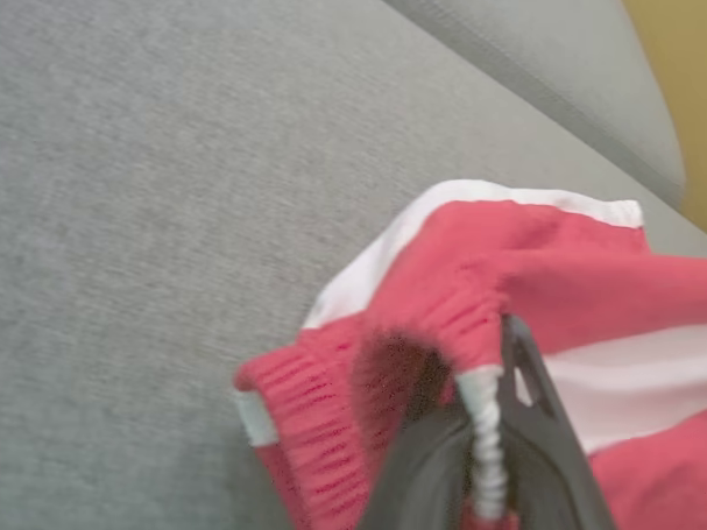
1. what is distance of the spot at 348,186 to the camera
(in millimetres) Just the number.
218
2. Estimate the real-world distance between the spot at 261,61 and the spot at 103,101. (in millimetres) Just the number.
69
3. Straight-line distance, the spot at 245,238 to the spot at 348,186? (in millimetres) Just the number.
51
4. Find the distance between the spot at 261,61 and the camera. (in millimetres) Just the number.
234
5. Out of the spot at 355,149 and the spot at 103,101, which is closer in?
spot at 103,101
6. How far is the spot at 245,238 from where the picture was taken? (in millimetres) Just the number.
183
